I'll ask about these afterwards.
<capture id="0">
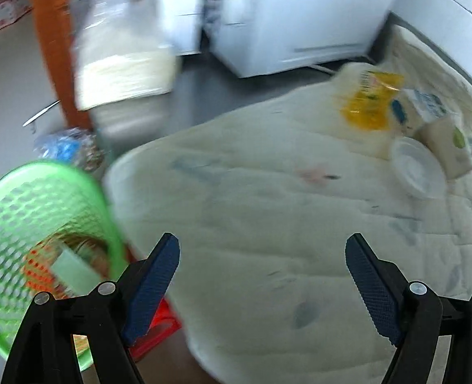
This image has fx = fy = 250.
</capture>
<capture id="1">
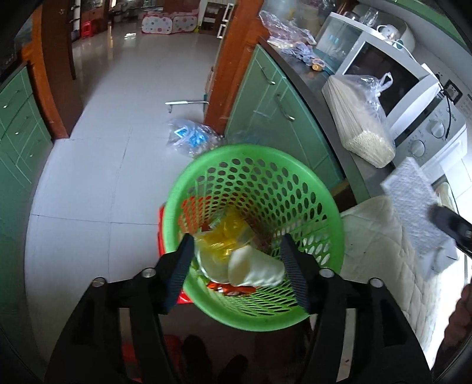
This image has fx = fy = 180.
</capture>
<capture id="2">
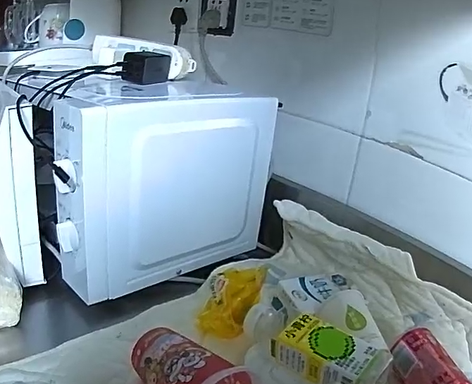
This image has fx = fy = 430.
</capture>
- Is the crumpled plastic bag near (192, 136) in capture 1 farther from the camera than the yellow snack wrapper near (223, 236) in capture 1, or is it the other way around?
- The crumpled plastic bag
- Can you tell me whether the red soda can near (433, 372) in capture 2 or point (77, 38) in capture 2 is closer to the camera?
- The red soda can near (433, 372) in capture 2
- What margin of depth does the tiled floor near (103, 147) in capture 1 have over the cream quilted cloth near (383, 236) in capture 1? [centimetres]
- Roughly 72.3 centimetres
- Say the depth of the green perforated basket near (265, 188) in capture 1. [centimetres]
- Roughly 35.6 centimetres
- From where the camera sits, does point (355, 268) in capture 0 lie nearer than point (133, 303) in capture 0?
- Nope
